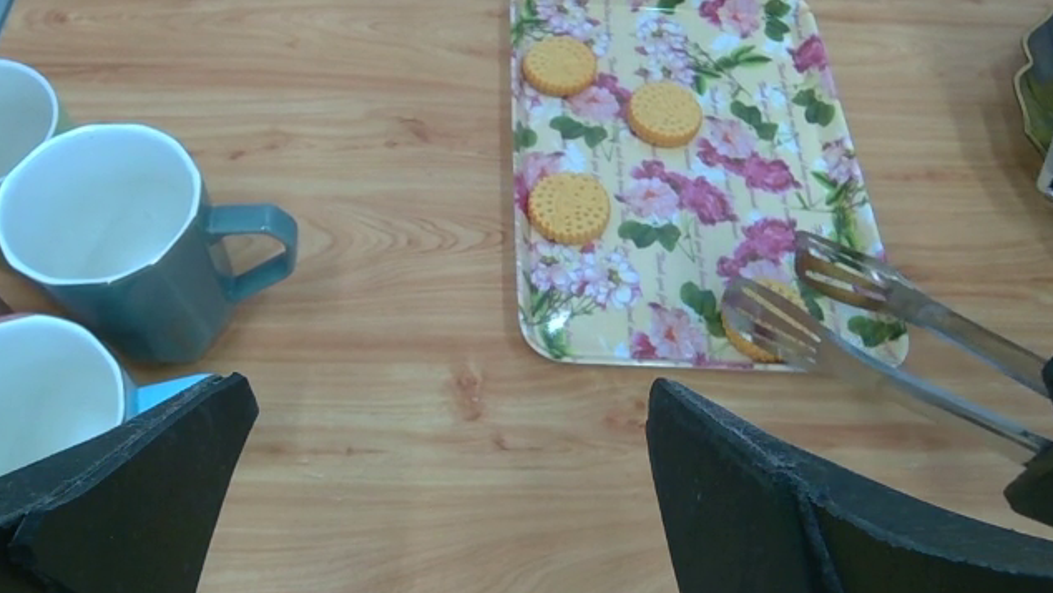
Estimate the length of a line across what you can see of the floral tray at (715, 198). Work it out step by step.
True span ~ 21.3 cm
Opposite edges: (516, 174), (860, 169)
Span in pixels = sqrt((860 - 516)**2 + (174 - 169)**2) = 344 px
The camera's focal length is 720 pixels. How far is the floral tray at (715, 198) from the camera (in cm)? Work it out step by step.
Depth = focal length * true span / span in pixels = 720 * 21.3 / 344 = 44.6 cm
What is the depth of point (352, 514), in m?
0.350
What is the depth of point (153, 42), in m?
0.487
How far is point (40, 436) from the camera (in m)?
0.317
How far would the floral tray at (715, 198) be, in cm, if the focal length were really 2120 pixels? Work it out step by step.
Depth = focal length * true span / span in pixels = 2120 * 21.3 / 344 = 131.3 cm
